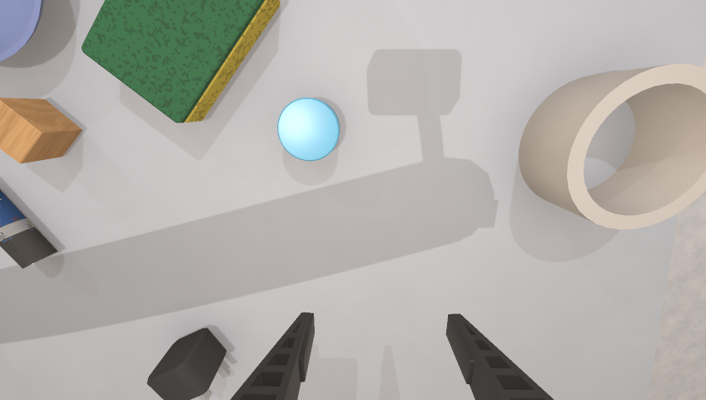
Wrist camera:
Which is nearer to us in this shot, the cylinder at pixel (308,128) or the point at (469,163)?
The cylinder at pixel (308,128).
Could you check which is nearer to the camera, the cube at pixel (34,130) or the point at (620,314)?
The cube at pixel (34,130).
How far back from the lens is the battery at pixel (21,236), in centimeters?
Around 20.1 cm.
Which is nearest the camera out of the sponge at pixel (176,48) and the plug at pixel (189,367)?
The sponge.
If you stretched a string from the cube at pixel (34,130) straight to the battery at pixel (21,236), how long would it be, in centimeters?
Around 9.2 cm.
For this image, determine the depth of the point at (103,151). Answer in centimeters.
Around 19.9 cm.
